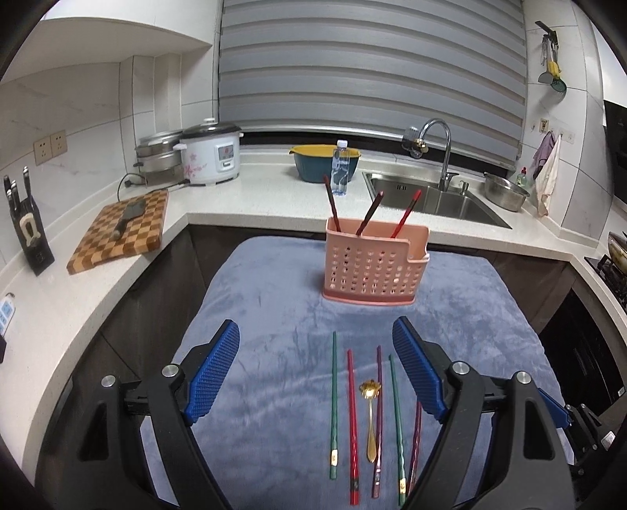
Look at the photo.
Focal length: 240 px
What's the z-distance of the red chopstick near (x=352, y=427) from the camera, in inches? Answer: 9.6
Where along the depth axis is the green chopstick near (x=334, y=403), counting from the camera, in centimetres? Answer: 27.5
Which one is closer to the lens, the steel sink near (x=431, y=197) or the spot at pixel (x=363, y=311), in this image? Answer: spot at pixel (x=363, y=311)
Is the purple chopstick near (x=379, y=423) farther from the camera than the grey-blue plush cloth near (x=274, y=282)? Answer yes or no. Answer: no
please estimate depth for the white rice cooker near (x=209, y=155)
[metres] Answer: 0.751
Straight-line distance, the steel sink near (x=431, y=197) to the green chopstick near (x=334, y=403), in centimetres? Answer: 103.1
